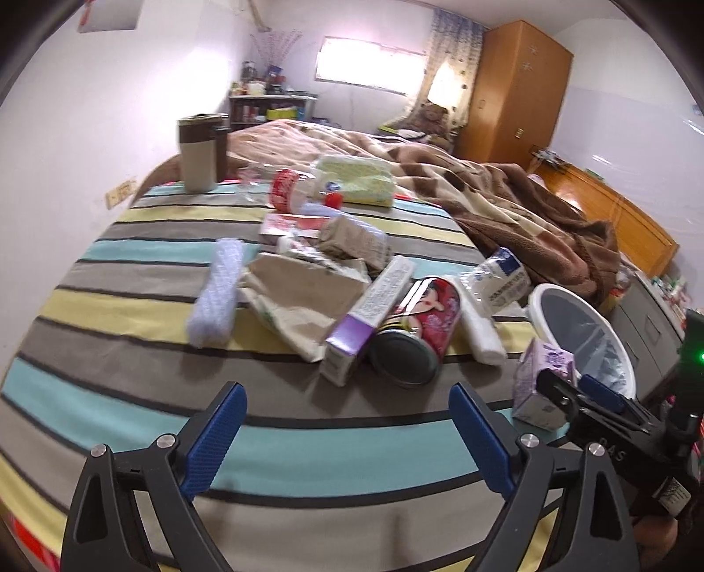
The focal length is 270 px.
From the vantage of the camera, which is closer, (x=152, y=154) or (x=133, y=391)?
(x=133, y=391)

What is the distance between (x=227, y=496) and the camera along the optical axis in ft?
0.365

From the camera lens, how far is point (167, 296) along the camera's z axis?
0.206 m

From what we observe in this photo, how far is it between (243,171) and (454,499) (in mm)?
429

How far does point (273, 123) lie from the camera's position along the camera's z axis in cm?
121.0

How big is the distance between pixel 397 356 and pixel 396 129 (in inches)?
102.07

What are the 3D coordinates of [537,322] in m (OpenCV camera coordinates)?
(0.232, 0.017, 0.275)

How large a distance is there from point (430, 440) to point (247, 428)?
0.388 feet

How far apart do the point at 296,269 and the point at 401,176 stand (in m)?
0.730

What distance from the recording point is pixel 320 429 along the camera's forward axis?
0.155 metres

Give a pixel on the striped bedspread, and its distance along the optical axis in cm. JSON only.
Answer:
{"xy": [132, 308], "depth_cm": 18.7}

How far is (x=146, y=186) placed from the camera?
19.79 inches

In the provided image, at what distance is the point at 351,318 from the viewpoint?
179 millimetres

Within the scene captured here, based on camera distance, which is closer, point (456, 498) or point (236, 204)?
point (456, 498)

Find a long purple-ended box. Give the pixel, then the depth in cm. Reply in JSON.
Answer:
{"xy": [365, 317], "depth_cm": 18.3}

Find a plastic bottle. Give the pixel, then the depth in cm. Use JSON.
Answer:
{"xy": [299, 189], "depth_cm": 32.2}

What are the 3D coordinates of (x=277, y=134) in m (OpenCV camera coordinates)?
(-0.294, -0.713, 0.916)

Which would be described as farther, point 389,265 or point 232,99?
point 232,99

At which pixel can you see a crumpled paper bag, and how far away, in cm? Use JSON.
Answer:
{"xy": [299, 299], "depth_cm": 21.2}

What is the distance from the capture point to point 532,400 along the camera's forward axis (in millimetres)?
163

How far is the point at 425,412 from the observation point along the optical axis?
0.176 meters
